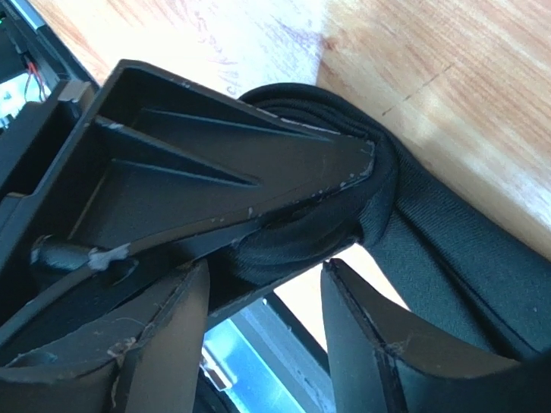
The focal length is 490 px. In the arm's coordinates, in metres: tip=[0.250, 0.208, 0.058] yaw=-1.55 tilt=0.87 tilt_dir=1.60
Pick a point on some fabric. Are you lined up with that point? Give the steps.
Fabric: pixel (319, 227)
Going straight down, the gripper lands at: (369, 185)
Gap right in the picture ≈ 0.007 m (measured parallel to the ground, though from here the point appears left of the landing spot)
Gap up in the picture ≈ 0.011 m (measured parallel to the ground, though from here the point appears below the landing spot)
Picture right, in the arm's axes = (cos(yaw), sin(yaw)) = (cos(-1.55), sin(-1.55)) = (0.021, -1.000)
Picture up, in the arm's axes = (-sin(yaw), cos(yaw)) = (1.000, 0.021)
Move = gap right × picture right + gap up × picture up = 0.007 × (0.021, -1.000) + 0.011 × (1.000, 0.021) = (0.011, -0.007) m
New position = tip + move = (0.250, 0.208) + (0.011, -0.007) = (0.261, 0.201) m
Length of the move = √(0.011² + (-0.007)²) = 0.013 m
Lined up (within 0.02 m)? 0.013 < 0.02, so yes
